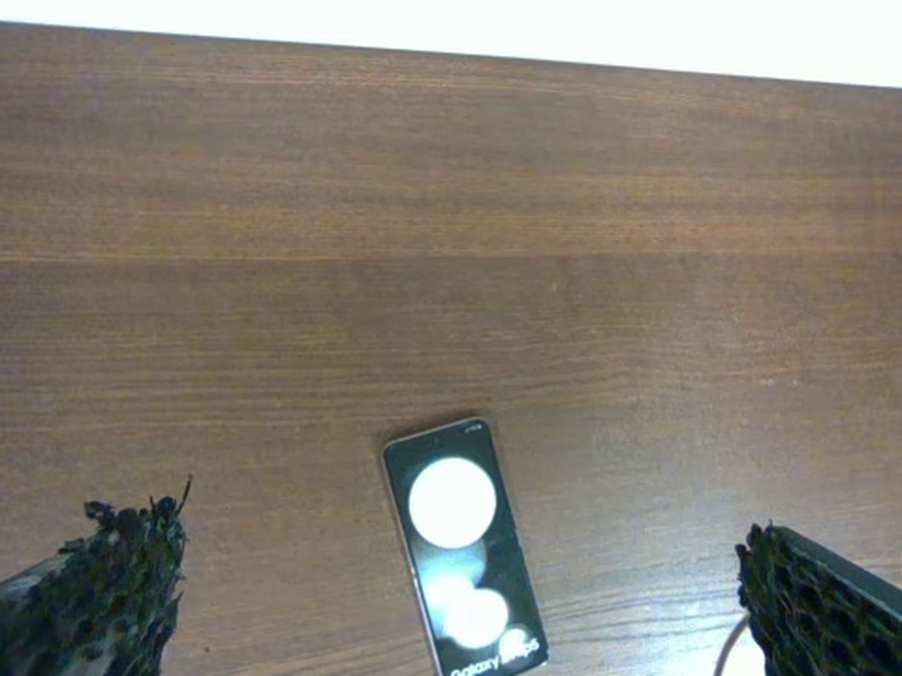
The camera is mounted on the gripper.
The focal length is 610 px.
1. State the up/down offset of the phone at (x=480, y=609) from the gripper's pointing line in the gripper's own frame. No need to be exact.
down 25 centimetres
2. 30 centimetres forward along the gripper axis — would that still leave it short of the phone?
no
